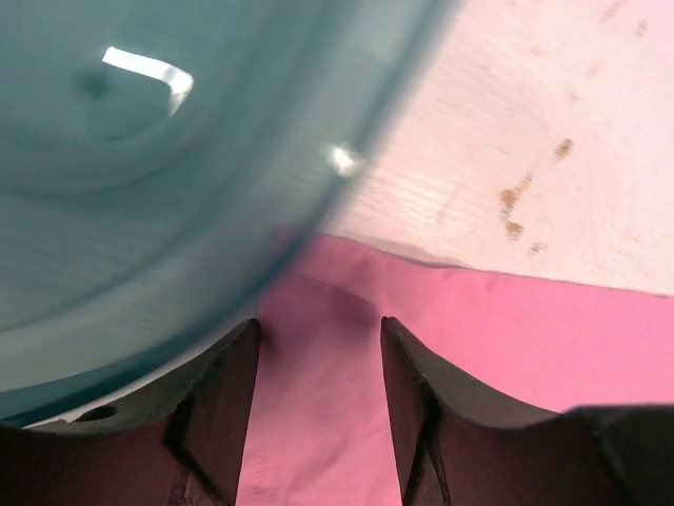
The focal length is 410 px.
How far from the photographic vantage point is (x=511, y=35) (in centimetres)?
14.9

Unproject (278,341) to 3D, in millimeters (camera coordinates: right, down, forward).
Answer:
(-25, 32, 157)

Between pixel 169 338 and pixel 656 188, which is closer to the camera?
pixel 169 338

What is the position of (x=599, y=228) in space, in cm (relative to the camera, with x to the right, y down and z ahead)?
(11.4, -1.3, 18.2)

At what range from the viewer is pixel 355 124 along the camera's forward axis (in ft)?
0.472

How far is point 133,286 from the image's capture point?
0.456 ft

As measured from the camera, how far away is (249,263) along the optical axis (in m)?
0.147

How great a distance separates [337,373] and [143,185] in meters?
0.100

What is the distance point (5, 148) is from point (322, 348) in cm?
12.1

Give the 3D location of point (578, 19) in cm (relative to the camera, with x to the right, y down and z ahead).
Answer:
(8.9, -9.0, 15.4)

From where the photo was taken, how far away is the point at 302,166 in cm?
14.3

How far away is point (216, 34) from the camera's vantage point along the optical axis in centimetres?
12.4

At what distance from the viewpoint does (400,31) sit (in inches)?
5.49

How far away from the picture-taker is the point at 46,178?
0.403ft

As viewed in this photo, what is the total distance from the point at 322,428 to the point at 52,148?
13.9 centimetres

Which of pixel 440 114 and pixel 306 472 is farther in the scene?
pixel 306 472

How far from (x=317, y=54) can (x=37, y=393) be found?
15.0 cm

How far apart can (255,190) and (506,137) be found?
0.322 ft

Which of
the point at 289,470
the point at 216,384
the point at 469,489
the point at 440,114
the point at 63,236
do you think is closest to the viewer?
the point at 469,489

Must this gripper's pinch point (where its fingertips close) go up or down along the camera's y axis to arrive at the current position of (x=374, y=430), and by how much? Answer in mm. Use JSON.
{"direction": "down", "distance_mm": 51}

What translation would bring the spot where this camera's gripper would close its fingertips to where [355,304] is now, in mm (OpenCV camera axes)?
(13, -6, 12)

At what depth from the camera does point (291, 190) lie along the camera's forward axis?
0.144 metres

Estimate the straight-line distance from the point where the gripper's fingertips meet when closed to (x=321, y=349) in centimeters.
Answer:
1.8

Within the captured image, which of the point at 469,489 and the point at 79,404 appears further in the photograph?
the point at 79,404

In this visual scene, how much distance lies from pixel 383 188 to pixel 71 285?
0.366 ft

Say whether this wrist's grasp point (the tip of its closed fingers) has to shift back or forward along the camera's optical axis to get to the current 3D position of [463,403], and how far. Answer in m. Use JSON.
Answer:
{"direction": "back", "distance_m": 0.073}

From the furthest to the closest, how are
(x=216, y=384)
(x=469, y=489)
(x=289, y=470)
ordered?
1. (x=289, y=470)
2. (x=216, y=384)
3. (x=469, y=489)
